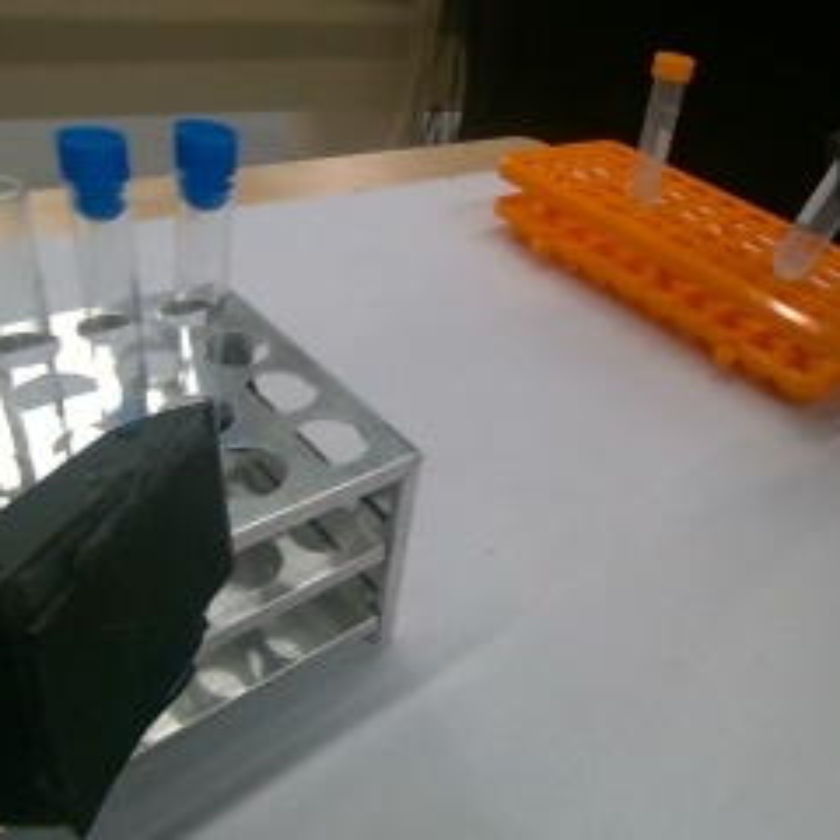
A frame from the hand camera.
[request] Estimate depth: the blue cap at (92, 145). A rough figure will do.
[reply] 18 cm
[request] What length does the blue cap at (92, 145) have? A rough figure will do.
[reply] 2 cm
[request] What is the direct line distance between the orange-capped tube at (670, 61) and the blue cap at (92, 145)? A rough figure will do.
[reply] 32 cm
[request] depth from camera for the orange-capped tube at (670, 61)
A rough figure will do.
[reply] 41 cm
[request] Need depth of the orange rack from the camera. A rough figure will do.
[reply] 41 cm
